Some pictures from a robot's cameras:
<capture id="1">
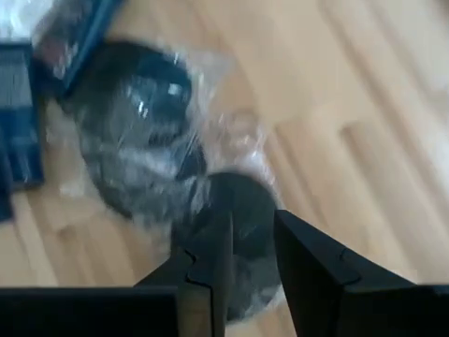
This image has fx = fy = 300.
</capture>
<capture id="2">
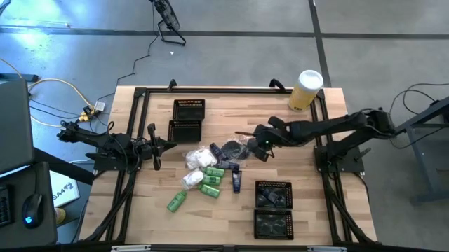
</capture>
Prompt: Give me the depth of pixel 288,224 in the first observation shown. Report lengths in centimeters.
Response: 9

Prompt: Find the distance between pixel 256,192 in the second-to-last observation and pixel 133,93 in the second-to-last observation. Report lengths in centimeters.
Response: 10

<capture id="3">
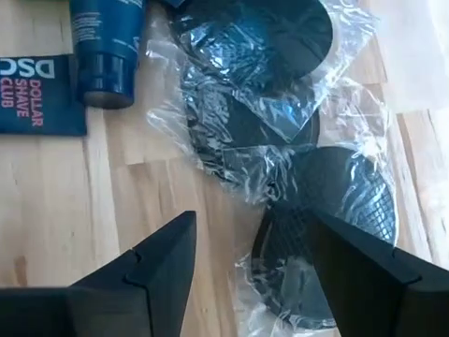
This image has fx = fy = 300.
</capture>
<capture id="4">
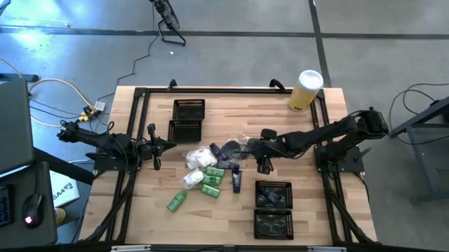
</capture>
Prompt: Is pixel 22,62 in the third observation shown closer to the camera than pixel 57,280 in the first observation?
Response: Yes

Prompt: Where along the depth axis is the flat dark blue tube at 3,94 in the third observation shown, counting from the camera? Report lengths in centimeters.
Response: 14

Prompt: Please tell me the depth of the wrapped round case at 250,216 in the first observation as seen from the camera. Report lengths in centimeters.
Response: 19

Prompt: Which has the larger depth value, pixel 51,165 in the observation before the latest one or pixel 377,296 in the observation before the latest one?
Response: pixel 51,165 in the observation before the latest one

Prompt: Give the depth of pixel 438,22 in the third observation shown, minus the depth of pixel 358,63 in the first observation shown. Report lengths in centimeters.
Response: -5

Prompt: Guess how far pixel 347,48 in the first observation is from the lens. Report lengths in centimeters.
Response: 25

